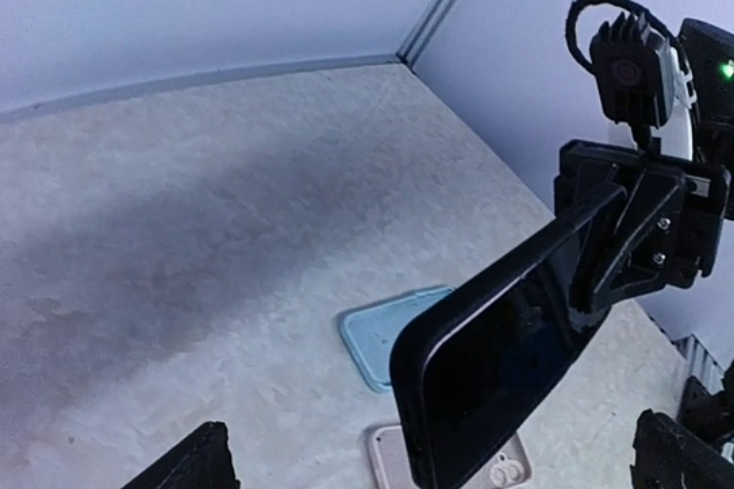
> Measured only along the gripper's pointing direction, how far away from the fingertips is the black phone?
0.045 m.
> How far away does the blue case at (369, 328) sit from the point where this was shot?
0.416 m.
> Sideways distance, fingertips to the black phone?
0.016 m to the right.
> Could you work out how far sideways the hand must move to line up with the blue case at (369, 328)?
0.051 m to the left.
